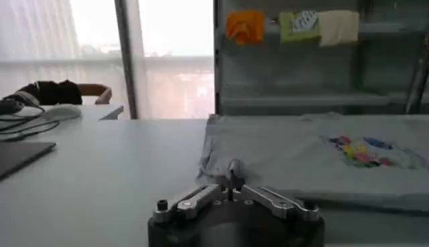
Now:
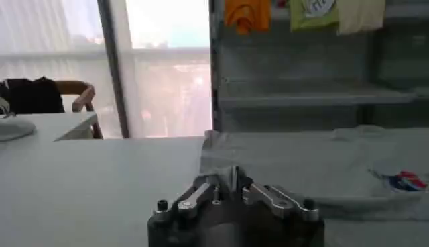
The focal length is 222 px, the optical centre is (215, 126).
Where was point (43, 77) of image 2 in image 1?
[67, 80]
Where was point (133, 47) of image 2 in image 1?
[145, 55]
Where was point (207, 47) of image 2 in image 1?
[211, 56]
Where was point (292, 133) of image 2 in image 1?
[273, 118]
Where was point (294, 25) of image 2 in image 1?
[284, 37]
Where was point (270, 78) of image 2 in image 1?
[266, 83]
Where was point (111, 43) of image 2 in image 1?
[127, 53]
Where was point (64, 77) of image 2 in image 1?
[83, 81]
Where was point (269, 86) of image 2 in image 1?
[264, 90]
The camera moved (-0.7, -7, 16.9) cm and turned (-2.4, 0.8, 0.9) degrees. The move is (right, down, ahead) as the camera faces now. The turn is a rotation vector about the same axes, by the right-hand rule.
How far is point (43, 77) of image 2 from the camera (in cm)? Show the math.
Match in image 1: (67, 80)
Lens distortion: small
Corrected for the turn = (67, 80) rotated by (2.4, -0.8, -0.9) degrees = (60, 72)
Disparity in x = 60 - 43 = 17 px
Pixels from centre = 60 - 215 = -155 px
Depth = (focal length * move right - pixels from centre * move ahead) / disparity = (222 * (-0.7) - (-155) * 16.9) / 17 = (-155.4 - (-2619.5)) / 17 = 2464.1 / 17 = 144.9 cm
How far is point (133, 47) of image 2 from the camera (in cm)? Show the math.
Match in image 1: (145, 55)
Lens distortion: small
Corrected for the turn = (145, 55) rotated by (2.4, -0.8, -0.9) degrees = (139, 45)
Disparity in x = 139 - 133 = 6 px, too small to triangulate
Depth by eye: about 151.8 cm
